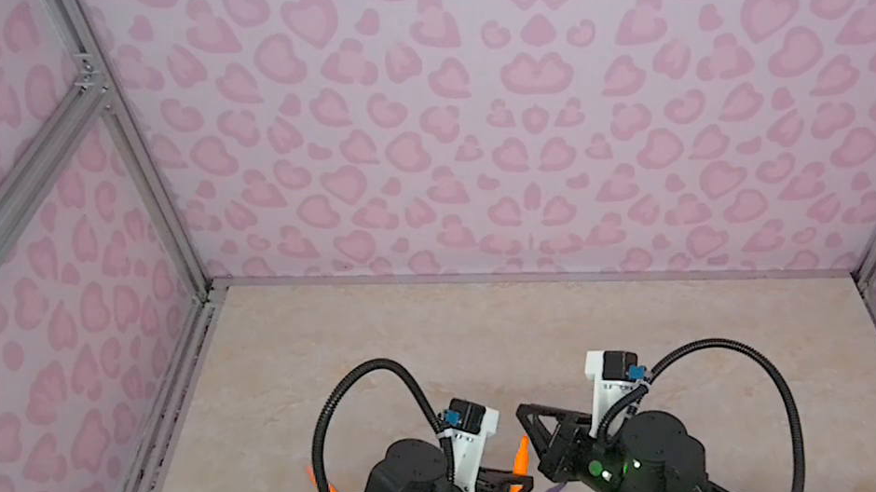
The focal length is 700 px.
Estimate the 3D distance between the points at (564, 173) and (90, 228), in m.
0.692
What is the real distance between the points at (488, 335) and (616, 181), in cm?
32.4
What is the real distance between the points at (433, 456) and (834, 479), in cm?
64.0
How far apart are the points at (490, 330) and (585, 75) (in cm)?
42.3
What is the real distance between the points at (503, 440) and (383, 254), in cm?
60.3
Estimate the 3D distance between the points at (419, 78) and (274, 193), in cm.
31.9
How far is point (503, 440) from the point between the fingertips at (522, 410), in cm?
7.6
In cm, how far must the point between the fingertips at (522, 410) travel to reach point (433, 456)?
17.6
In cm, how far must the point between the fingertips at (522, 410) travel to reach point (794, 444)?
28.7
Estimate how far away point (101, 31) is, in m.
0.918
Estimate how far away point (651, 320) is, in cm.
117.8
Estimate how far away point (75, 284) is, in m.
0.937
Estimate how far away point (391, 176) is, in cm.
111.2
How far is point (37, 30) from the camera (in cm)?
85.1
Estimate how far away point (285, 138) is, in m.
1.056
